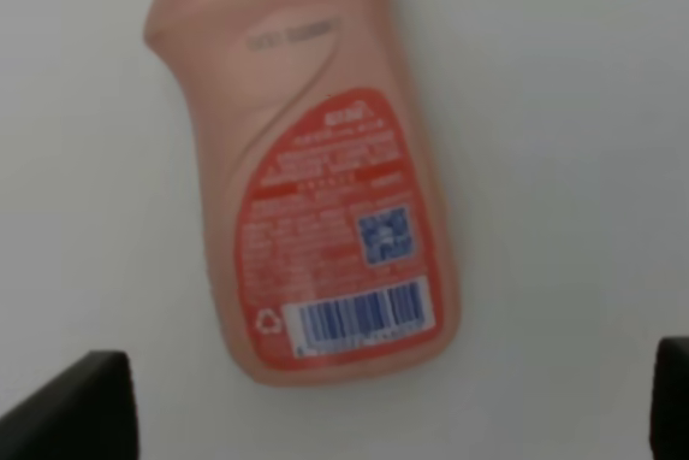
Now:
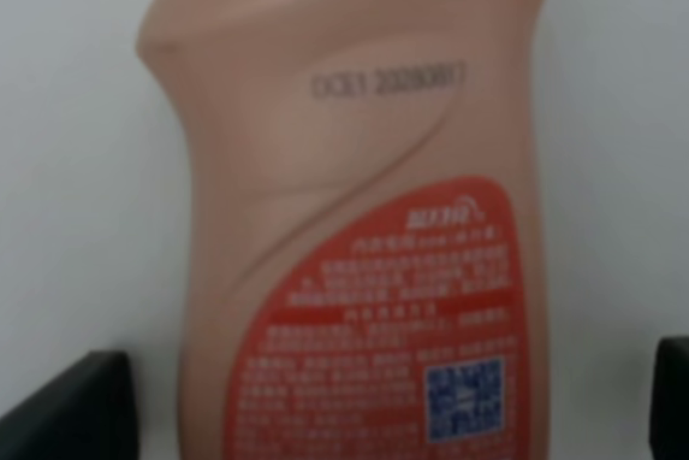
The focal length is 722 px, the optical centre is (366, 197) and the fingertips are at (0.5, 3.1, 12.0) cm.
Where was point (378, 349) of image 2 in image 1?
[323, 208]
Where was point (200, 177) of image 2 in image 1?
[195, 113]
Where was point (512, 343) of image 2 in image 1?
[410, 195]
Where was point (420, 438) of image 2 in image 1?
[361, 264]
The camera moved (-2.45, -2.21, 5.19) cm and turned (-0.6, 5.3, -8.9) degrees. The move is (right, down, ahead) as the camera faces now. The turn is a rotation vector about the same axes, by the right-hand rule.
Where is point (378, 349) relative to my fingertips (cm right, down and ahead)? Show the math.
Same point in image 1: (323, 208)
Lens distortion: small
Corrected for the turn = (323, 208) rotated by (0.6, -5.3, 8.9) degrees = (255, 188)
Disparity in y = 188 − 349 = -161 px
Pixels from centre = 188 − 197 = -9 px
Depth = (focal length × move down − pixels from centre × move ahead) / disparity = (722 × (-2.21) − (-9) × 5.19) / (-161) = (-1595.62 − (-46.71)) / (-161) = -1548.91 / (-161) = 9.6 cm
Right of the camera = (x − centre x) × depth / focal length = (378 − 366) × 9.6 / 722 = 0.2 cm
Down from the camera = (y − centre y) × depth / focal length = (349 − 197) × 9.6 / 722 = 2.0 cm
From the fingertips = (right, down, depth) − fingertips = (0.2, 2.0, 9.6) − (0.5, 3.1, 12.0) = (-0.3, -1.1, -2.4) cm
Is that point where the fingertips would close? no
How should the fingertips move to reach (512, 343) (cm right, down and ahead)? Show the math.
Same point in image 1: (410, 195)
Lens distortion: small
Corrected for the turn = (410, 195) rotated by (0.6, -5.3, 8.9) degrees = (344, 189)
Disparity in x = 344 − 512 = -168 px
Pixels from centre = 344 − 366 = -22 px
Depth = (focal length × move right − pixels from centre × move ahead) / disparity = (722 × (-2.45) − (-22) × 5.19) / (-168) = (-1768.9 − (-114.18)) / (-168) = -1654.72 / (-168) = 9.8 cm
Right of the camera = (x − centre x) × depth / focal length = (512 − 366) × 9.8 / 722 = 2.0 cm
Down from the camera = (y − centre y) × depth / focal length = (343 − 197) × 9.8 / 722 = 2.0 cm
From the fingertips = (right, down, depth) − fingertips = (2.0, 2.0, 9.8) − (0.5, 3.1, 12.0) = (1.5, -1.1, -2.2) cm
Is that point where the fingertips would close? maybe
